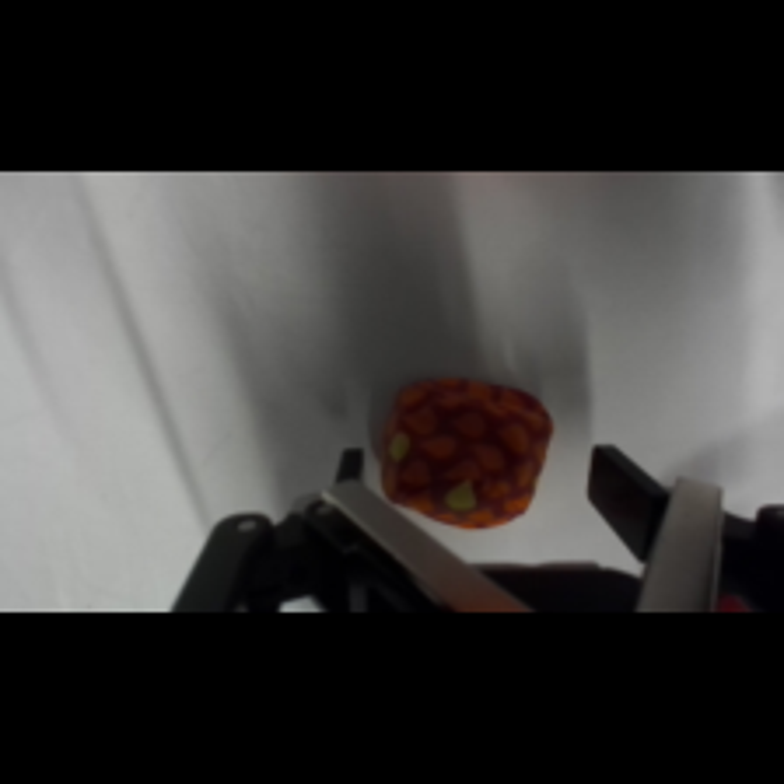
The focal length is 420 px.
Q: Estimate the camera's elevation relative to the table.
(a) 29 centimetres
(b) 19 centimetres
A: b
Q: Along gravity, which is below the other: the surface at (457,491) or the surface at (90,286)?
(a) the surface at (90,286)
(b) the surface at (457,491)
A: a
